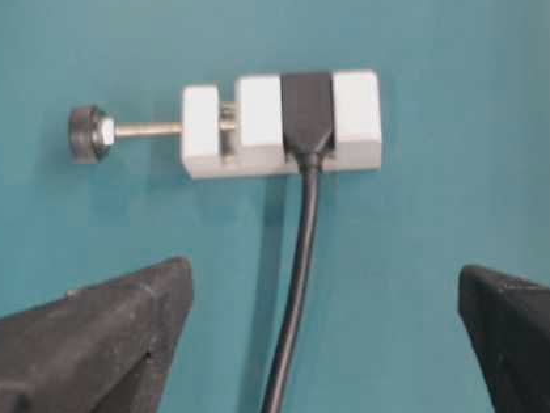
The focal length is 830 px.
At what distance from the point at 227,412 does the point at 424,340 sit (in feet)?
0.217

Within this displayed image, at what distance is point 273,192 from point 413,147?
0.168 feet

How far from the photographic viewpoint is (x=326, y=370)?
261mm

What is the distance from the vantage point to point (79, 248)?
0.930ft

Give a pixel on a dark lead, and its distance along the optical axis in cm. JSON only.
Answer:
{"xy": [293, 306], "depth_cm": 25.7}

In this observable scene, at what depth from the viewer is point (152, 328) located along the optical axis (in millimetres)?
137

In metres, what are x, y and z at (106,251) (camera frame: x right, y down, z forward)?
(-0.057, 0.015, 0.282)

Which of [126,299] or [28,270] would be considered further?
[28,270]

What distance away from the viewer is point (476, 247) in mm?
273

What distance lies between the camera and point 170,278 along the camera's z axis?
147mm

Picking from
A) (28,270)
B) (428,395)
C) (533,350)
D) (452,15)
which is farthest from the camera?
(452,15)

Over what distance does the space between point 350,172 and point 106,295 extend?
0.166 meters

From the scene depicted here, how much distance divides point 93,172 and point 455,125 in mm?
128

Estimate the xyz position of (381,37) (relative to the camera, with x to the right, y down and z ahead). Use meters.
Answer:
(0.039, -0.062, 0.308)

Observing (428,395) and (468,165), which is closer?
(428,395)

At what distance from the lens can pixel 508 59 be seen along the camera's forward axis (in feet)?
0.986

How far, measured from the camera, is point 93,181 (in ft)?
0.961

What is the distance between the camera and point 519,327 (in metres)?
0.130
